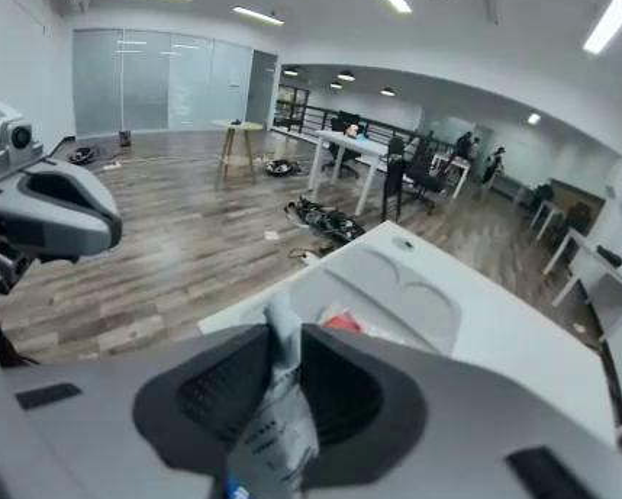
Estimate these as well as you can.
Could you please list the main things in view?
Gripper, packets, tray, tables, chairs, cables, robot arm, lights

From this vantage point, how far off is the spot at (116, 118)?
The z-distance from the camera to the spot at (116, 118) is 2.96m.

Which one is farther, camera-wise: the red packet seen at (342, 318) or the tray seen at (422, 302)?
Comparing how far the red packet seen at (342, 318) and the tray seen at (422, 302) are from the camera, the farther is the tray.

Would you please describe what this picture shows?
A wrist camera looks past a grey gripper at a white table with a tray, in a wood-floored office with tables, chairs, and cables on the floor.

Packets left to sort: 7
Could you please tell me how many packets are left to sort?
7 packets

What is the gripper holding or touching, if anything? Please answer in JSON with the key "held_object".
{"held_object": "grey-white packet"}

